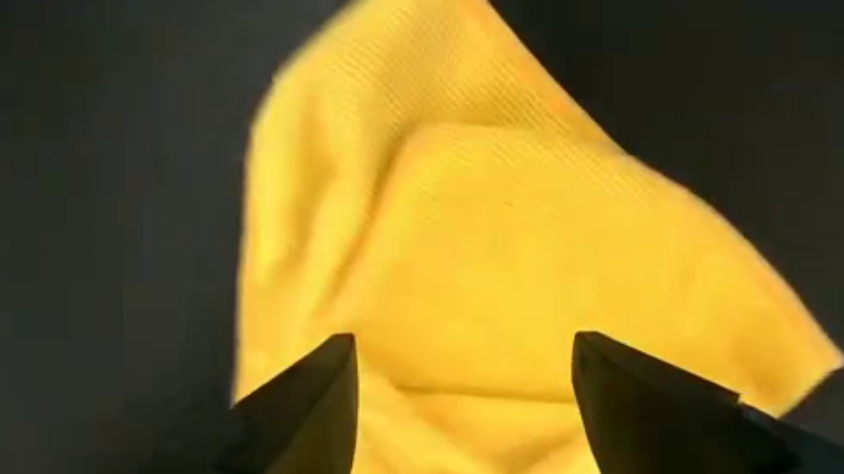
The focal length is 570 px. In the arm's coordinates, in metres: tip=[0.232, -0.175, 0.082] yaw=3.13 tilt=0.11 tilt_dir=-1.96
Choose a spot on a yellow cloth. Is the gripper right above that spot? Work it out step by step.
Yellow cloth: pixel (462, 231)
Where the gripper would land: (433, 269)
Gap right in the picture ~ 0.009 m
Gap up in the picture ~ 0.013 m
Picture right, in the arm's axes = (cos(yaw), sin(yaw)) = (cos(3.13), sin(3.13)) = (-1.000, 0.012)
Picture up, in the arm's axes = (-sin(yaw), cos(yaw)) = (-0.012, -1.000)
Move = gap right * picture right + gap up * picture up = 0.009 * (-1.000, 0.012) + 0.013 * (-0.012, -1.000) = (-0.009, -0.013) m
Goal = tip + move = (0.232, -0.175) + (-0.009, -0.013) = (0.223, -0.188) m
Length of the move = sqrt((-0.009)**2 + (-0.013)**2) = 0.016 m
Lined up (within 0.02 m)? 0.016 < 0.02, so yes
